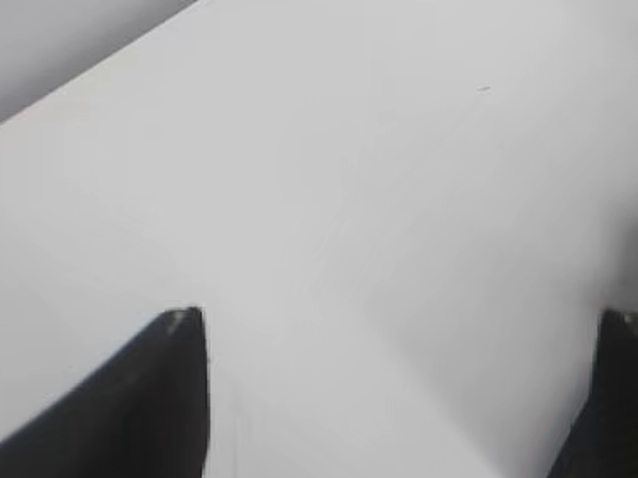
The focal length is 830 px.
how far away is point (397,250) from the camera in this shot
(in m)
Around 0.367 meters.
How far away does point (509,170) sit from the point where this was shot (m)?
Around 0.384 meters.
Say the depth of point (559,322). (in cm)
Around 34.3 centimeters.
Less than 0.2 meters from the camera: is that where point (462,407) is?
No.
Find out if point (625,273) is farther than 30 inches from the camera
No.
